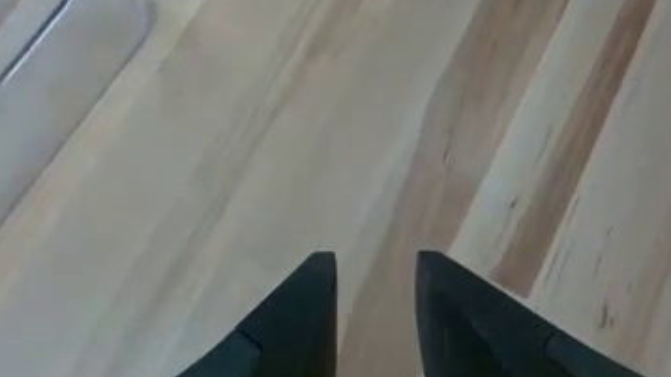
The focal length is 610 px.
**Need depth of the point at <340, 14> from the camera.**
0.335 m

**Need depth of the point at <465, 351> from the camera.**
0.078 m

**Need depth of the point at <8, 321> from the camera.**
0.288 m

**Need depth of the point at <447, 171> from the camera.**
0.315 m

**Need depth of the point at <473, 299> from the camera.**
0.085 m

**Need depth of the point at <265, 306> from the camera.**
0.083 m

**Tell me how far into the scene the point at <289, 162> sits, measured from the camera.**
0.313 m

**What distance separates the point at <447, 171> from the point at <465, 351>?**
0.242 m

